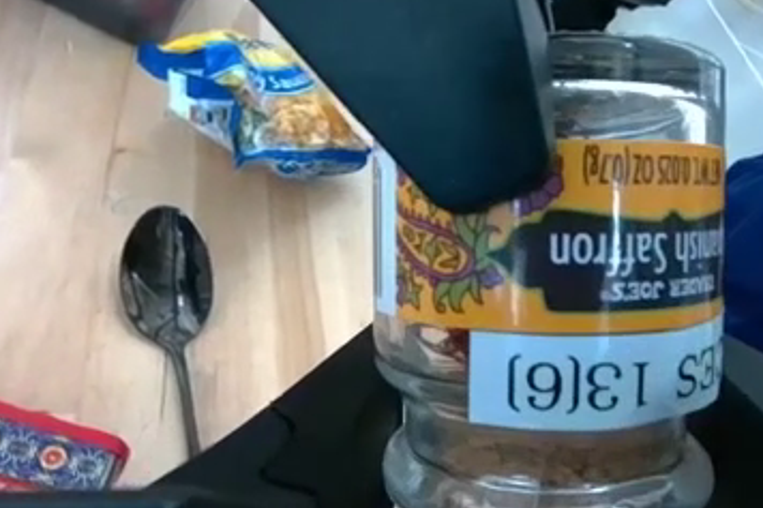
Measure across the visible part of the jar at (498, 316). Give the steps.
Actual span ~ 4.0 cm
Endpoints: (376, 315), (721, 320)
Apparent span = sqrt((721 - 376)**2 + (320 - 315)**2) = 345 px
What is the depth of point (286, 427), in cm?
7.0
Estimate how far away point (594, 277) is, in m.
0.071
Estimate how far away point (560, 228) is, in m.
0.071
